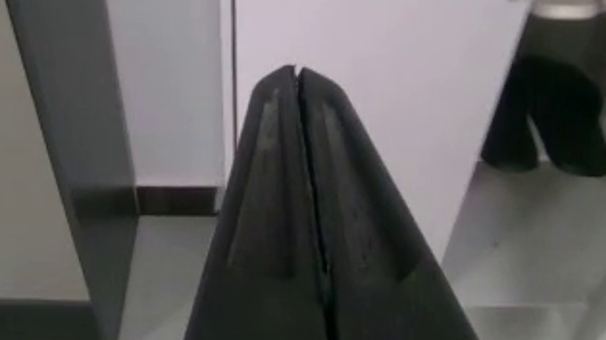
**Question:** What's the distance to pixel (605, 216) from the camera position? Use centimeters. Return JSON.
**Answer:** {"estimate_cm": 84.2}

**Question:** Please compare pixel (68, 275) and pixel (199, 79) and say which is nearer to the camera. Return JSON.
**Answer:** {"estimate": "pixel (68, 275)"}

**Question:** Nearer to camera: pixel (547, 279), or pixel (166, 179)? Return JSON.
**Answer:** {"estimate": "pixel (547, 279)"}

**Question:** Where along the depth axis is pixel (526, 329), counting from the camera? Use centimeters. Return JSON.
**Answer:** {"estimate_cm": 95.5}

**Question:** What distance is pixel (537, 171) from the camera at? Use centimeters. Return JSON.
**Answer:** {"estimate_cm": 99.5}

